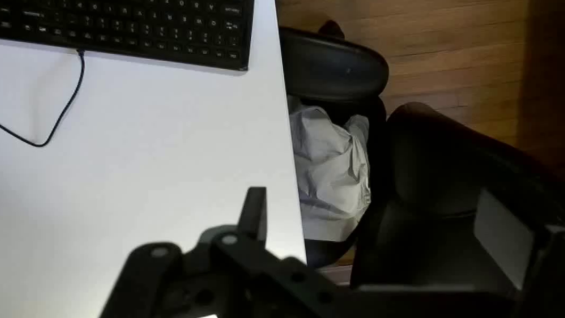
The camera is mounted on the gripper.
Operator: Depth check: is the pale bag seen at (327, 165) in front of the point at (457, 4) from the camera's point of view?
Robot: yes
